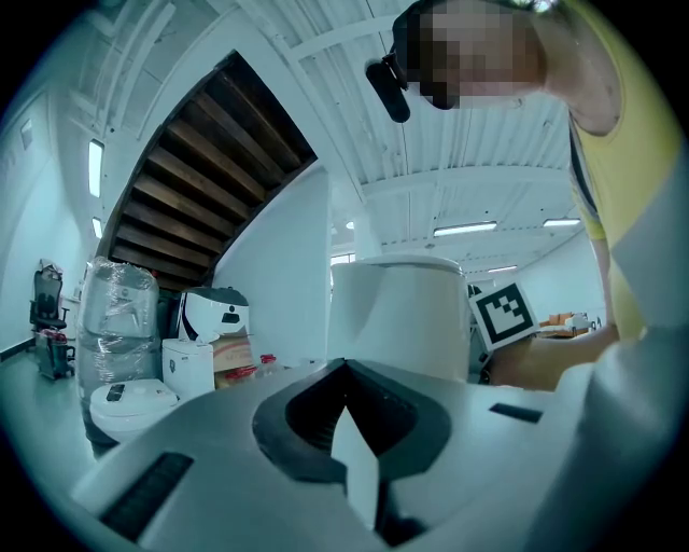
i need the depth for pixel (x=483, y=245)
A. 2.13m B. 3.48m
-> B.
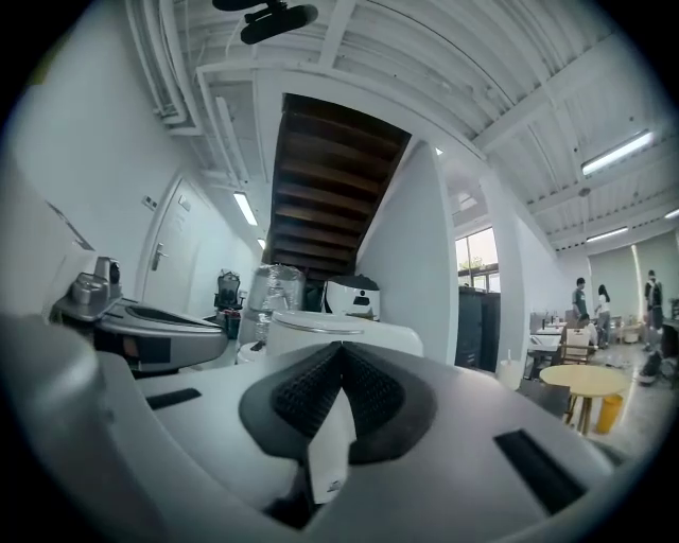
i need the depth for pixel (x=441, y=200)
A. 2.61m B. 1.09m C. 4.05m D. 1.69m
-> B.
